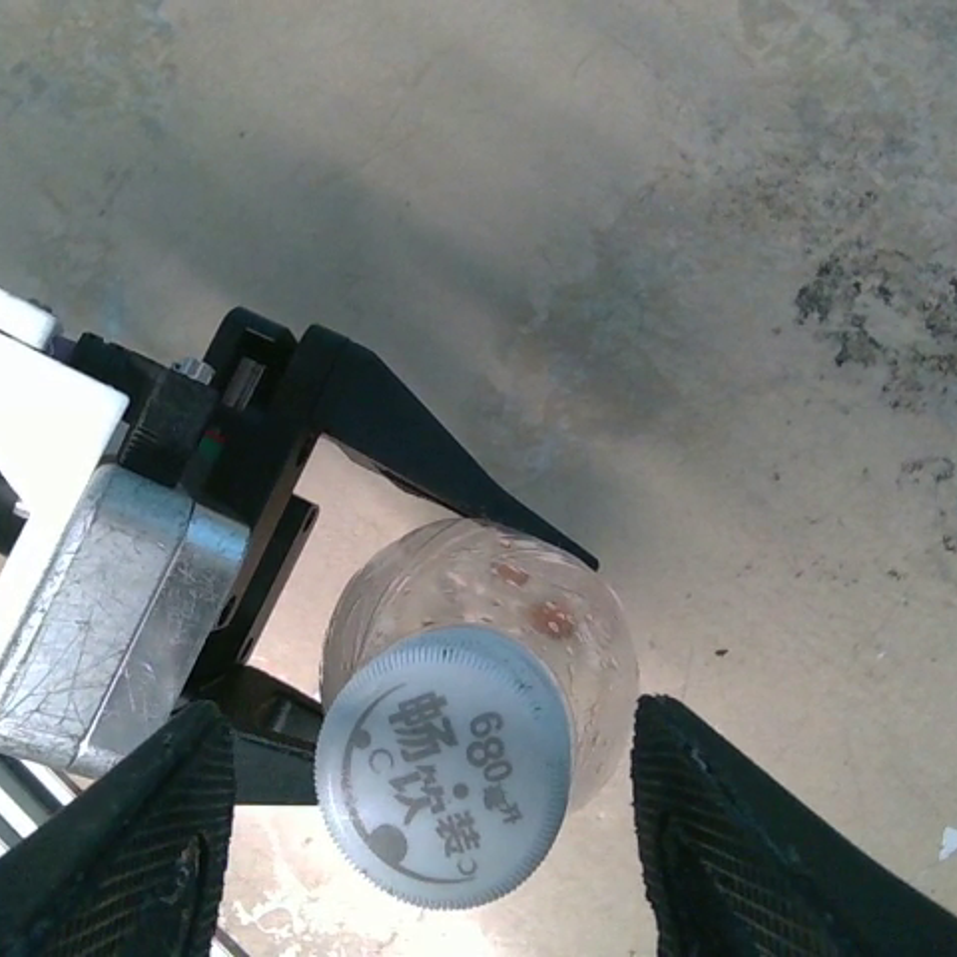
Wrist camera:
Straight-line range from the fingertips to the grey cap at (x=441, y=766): 0.3 inches.
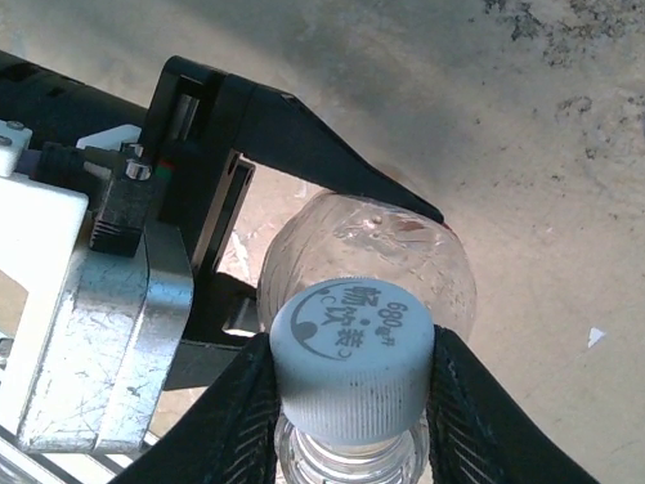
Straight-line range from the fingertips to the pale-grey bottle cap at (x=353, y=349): 0.5 inches.
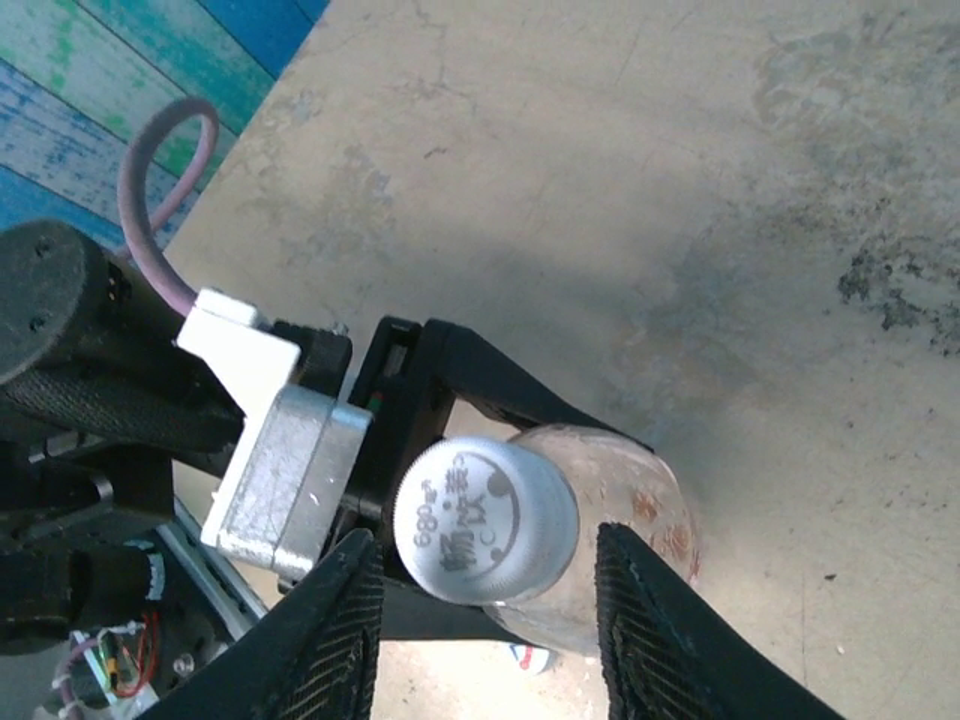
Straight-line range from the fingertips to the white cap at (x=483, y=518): 0.4 inches.
